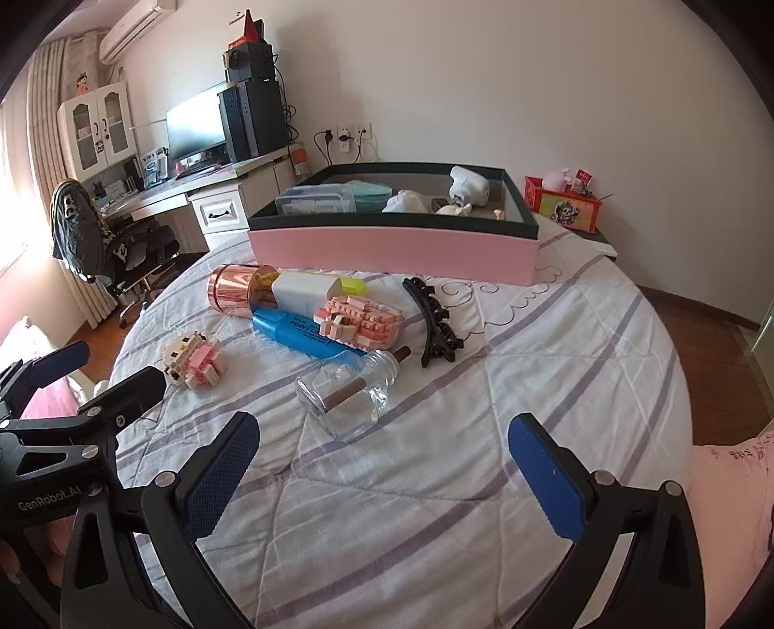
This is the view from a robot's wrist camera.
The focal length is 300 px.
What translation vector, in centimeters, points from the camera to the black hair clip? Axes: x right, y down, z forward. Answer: 3.6, -0.6, 20.4
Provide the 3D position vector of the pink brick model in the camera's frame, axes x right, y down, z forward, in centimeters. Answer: -1.3, -0.5, 17.4
